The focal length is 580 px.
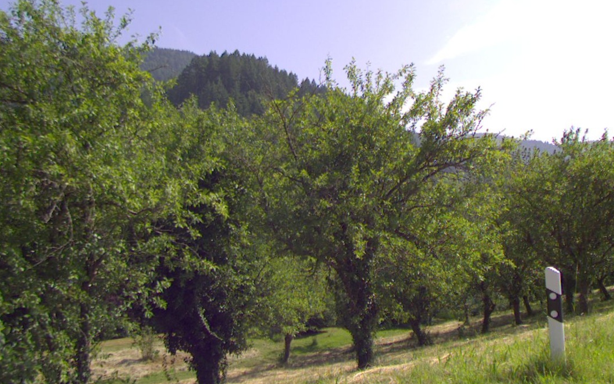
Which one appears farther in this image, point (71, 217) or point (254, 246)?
point (254, 246)

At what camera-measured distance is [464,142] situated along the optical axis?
8917 millimetres

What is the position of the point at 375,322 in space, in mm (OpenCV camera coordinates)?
(5181, 9385, 43197)

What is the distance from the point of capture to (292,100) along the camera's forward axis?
9928mm

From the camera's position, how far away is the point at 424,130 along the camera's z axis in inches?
367

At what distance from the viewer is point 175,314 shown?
13.9 m

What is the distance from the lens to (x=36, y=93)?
7.32 metres

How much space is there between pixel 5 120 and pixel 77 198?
1.35 meters

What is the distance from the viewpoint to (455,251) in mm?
11323

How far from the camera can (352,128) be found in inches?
407

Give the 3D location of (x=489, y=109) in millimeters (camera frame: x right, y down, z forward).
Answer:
(2995, -1310, 9596)

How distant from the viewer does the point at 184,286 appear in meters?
13.5

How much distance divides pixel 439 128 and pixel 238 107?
455 cm

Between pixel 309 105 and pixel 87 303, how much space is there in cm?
618

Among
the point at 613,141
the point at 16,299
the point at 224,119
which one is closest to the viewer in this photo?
the point at 16,299

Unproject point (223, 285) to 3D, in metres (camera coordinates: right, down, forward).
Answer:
(-1.95, 2.11, 13.38)

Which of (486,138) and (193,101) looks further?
(193,101)

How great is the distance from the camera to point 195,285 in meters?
12.3

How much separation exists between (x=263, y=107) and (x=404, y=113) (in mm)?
2631

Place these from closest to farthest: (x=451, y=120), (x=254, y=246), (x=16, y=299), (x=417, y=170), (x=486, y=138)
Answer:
(x=16, y=299)
(x=486, y=138)
(x=451, y=120)
(x=417, y=170)
(x=254, y=246)

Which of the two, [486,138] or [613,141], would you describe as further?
[613,141]

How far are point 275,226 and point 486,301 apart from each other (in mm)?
23014

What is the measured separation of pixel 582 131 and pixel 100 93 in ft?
47.5
